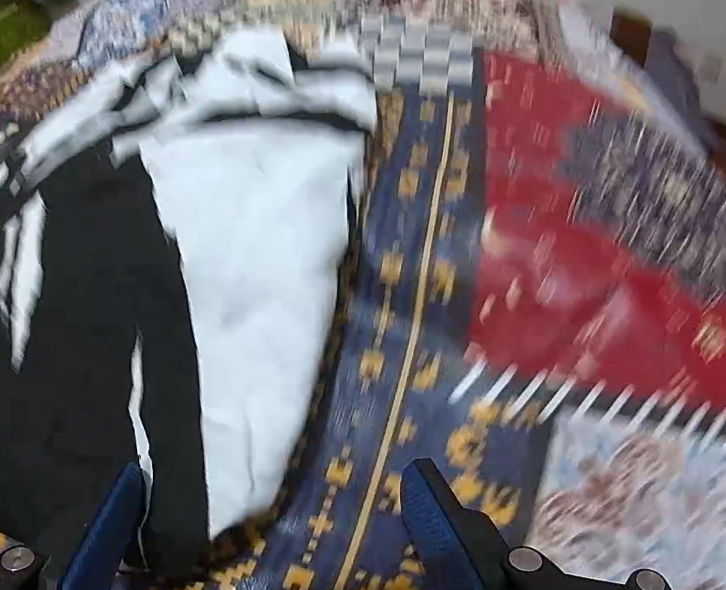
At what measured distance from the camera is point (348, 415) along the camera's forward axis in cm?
14.4

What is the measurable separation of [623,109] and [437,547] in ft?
0.766

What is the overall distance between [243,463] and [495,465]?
77mm

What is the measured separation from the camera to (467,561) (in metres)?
0.072

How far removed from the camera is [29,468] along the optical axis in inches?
3.88

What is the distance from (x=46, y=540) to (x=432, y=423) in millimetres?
113

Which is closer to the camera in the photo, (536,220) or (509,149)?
(536,220)

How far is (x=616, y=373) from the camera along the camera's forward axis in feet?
0.442

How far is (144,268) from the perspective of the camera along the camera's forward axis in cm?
14.0

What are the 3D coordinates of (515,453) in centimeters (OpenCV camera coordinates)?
(5.0, 4.7, 13.5)

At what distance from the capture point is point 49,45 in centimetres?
50.5

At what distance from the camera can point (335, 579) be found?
0.358 ft

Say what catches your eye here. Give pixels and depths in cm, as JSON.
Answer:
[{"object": "patchwork bedspread", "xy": [619, 277], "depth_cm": 14.9}]

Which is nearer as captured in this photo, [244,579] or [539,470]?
[244,579]

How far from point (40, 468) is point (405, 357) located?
4.70 inches

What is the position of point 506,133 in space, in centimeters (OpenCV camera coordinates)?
(7.1, -7.7, 20.6)

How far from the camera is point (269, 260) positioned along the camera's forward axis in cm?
14.0

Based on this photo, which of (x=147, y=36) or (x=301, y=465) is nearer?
(x=301, y=465)
